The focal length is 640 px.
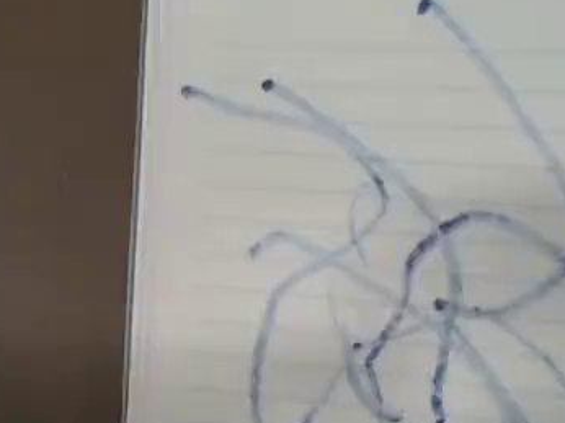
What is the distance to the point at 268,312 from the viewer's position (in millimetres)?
145

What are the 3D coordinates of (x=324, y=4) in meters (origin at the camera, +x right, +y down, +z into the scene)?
(0.009, -0.046, 0.147)

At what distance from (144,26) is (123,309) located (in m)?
0.07

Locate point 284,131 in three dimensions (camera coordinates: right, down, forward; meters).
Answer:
(0.001, -0.018, 0.147)

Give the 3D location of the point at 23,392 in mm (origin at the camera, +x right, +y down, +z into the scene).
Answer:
(-66, 46, 157)

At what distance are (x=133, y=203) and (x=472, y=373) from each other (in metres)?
0.09

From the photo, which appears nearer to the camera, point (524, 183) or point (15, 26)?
point (524, 183)

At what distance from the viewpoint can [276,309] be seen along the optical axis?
14.4cm

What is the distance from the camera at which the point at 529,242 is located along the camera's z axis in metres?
0.14

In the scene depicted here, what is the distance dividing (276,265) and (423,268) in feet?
0.11

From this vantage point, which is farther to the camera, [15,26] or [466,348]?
[15,26]

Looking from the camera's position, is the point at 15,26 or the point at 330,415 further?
the point at 15,26

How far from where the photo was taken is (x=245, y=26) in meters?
0.15

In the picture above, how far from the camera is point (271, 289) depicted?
0.14 m

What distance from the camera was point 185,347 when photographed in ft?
0.49

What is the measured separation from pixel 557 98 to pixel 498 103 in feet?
0.04

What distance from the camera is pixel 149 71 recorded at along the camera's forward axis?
155 millimetres

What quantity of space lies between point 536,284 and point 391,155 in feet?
0.14

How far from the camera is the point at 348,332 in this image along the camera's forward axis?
0.14 metres

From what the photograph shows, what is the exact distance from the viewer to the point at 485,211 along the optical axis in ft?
0.45

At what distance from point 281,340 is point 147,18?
0.270ft
